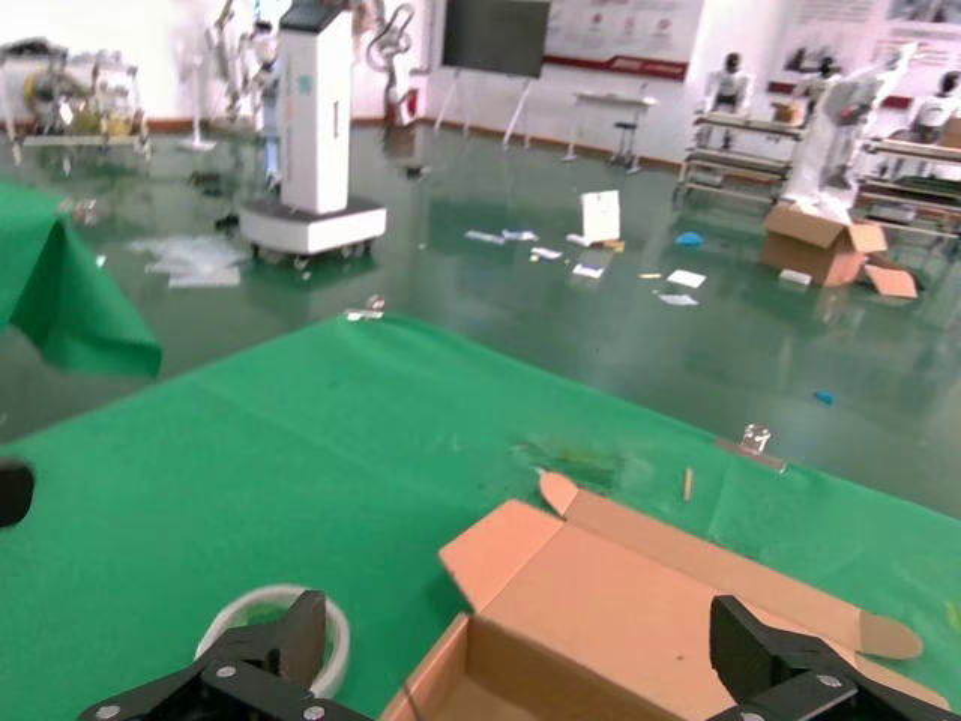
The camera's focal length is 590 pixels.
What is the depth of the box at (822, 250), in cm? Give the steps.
Physical size ≈ 39.1 cm
Opposite edges: (816, 282), (829, 219)
Apparent size = sqrt((829 - 816)^2 + (282 - 219)^2) = 64 px
Depth = focal length * physical size / apparent size = 590 * 39.1 / 64 = 360.5 cm
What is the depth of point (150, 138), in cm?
543.7
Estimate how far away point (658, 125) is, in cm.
706.6
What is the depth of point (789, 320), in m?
3.320
